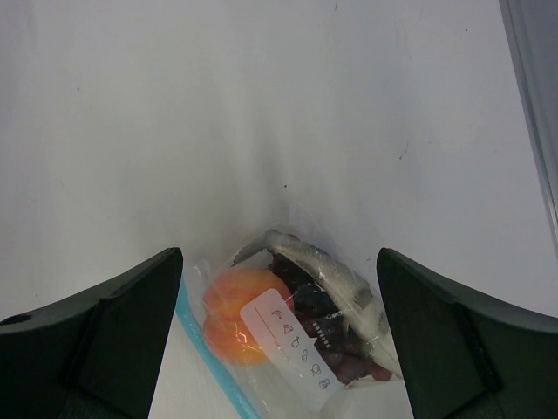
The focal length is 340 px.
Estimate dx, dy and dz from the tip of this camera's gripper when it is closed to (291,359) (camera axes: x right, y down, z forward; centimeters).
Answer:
(0.9, 9.3, 11.2)

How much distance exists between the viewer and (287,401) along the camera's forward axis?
0.35m

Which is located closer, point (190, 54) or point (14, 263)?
point (14, 263)

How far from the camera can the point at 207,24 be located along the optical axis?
367 millimetres

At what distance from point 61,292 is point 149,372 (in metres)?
0.27

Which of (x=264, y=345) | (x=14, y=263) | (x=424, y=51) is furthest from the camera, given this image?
(x=424, y=51)

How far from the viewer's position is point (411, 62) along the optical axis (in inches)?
15.90

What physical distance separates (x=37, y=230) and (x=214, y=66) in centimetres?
24.0

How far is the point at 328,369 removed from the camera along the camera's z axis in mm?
269

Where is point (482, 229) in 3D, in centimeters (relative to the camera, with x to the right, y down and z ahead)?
(23.7, 1.9, 40.1)

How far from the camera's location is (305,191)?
369 mm

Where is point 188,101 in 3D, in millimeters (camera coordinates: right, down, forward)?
(-98, -117, 357)

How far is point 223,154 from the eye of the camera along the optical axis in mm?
358

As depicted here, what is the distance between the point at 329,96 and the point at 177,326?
0.961 ft

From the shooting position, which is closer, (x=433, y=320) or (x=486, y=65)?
(x=433, y=320)

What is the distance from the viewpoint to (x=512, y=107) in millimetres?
422

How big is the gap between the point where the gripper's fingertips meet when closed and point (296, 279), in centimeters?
13.5

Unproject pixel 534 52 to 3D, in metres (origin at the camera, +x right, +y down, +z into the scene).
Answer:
(0.331, -0.210, 0.443)

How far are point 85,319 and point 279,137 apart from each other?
0.31 metres

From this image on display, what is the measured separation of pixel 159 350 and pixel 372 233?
0.29 m

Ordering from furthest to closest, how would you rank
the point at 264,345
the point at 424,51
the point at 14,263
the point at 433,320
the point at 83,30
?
the point at 424,51 → the point at 83,30 → the point at 14,263 → the point at 264,345 → the point at 433,320

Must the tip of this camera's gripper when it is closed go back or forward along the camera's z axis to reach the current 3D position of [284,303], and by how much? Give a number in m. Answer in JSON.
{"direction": "forward", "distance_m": 0.116}

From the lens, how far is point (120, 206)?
1.104ft

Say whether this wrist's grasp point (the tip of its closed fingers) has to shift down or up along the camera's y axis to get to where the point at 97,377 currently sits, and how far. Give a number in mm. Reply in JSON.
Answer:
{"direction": "down", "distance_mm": 21}

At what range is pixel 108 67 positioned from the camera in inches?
13.63

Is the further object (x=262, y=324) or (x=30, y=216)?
(x=30, y=216)

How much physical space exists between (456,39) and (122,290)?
475 mm
